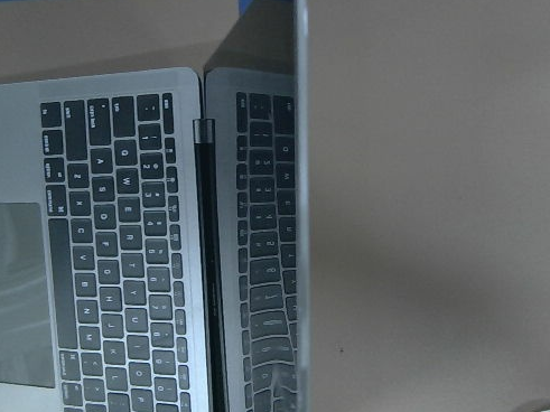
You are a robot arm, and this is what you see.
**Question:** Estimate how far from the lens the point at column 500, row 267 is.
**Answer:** 36.3 cm

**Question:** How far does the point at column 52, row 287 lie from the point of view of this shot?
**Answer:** 38.4 cm

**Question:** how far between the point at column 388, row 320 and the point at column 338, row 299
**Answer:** 3.8 cm

